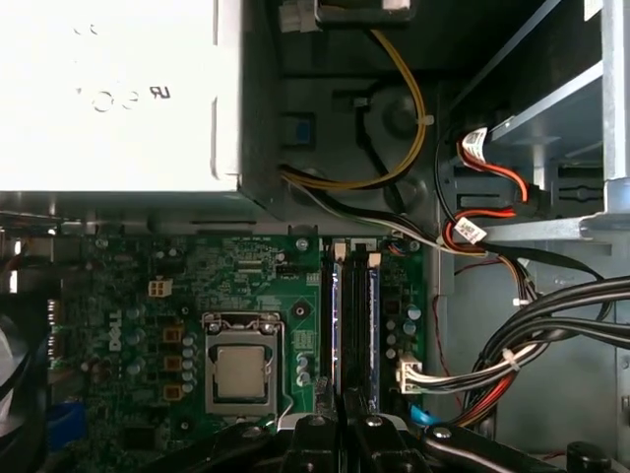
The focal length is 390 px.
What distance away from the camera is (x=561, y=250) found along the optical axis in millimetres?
193

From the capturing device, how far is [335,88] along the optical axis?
267 millimetres

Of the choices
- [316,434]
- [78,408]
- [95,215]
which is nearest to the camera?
[316,434]

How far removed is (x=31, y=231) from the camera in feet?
0.743

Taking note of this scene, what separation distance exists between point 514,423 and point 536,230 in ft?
0.631

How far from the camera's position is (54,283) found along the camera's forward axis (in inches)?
8.87

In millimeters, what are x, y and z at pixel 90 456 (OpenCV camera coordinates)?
(-147, 141, 253)

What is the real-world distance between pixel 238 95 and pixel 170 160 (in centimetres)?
2.7

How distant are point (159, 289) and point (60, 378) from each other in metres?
0.086

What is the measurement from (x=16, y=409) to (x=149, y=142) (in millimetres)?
169

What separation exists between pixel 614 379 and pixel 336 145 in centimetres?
25.5

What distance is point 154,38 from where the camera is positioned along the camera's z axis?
11.4cm

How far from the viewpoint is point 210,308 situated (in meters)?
0.254

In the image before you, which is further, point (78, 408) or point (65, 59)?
point (78, 408)

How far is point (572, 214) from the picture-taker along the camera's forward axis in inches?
10.23

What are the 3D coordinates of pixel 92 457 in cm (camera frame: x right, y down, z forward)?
(-14.5, 14.1, 25.3)

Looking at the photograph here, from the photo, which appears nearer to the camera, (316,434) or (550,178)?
(316,434)

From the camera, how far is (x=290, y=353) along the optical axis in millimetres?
253

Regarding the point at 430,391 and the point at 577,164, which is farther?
the point at 577,164

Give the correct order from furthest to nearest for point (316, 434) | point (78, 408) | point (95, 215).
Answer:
point (78, 408) > point (95, 215) > point (316, 434)

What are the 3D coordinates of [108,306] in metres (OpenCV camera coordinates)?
(-0.134, 0.043, 0.254)

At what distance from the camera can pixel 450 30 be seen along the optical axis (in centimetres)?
19.0

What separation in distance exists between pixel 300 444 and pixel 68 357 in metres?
0.229
